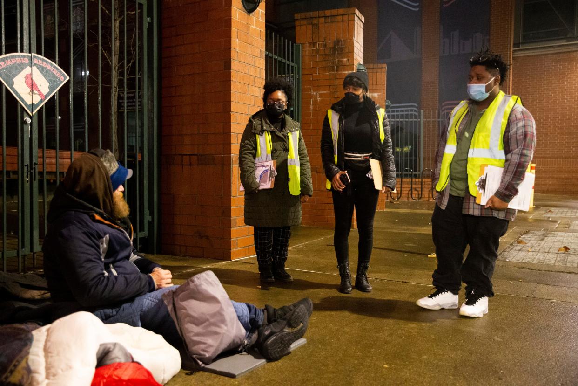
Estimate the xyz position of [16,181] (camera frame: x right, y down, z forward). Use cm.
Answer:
(-460, -20, 841)

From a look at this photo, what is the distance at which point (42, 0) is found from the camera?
14.4 ft

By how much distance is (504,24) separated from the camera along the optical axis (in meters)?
18.5

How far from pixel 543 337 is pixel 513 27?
18.4 meters

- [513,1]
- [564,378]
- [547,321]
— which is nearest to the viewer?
[564,378]

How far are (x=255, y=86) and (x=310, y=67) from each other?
2.73 meters

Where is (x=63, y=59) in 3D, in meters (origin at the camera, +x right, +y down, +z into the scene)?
(-8.21, -4.85, 18.14)

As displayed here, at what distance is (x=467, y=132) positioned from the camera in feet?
12.0

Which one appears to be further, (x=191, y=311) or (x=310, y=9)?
(x=310, y=9)

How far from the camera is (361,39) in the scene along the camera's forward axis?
8.41m

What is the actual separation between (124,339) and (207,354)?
1.45 feet

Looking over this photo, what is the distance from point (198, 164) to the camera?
5.54 m

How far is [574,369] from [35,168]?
4.26m

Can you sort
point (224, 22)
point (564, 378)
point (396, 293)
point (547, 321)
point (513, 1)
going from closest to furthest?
point (564, 378), point (547, 321), point (396, 293), point (224, 22), point (513, 1)

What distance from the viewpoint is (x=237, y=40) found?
212 inches

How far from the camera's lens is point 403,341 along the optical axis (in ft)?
10.1

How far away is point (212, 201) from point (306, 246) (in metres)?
1.56

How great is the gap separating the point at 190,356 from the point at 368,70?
27.6ft

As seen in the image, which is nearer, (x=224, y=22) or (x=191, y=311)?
(x=191, y=311)

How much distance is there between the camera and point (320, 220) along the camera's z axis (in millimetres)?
8211

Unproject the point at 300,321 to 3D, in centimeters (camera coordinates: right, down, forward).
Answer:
(7, 75, 288)

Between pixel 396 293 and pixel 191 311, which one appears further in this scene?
pixel 396 293

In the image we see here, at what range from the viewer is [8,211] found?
33.0 ft
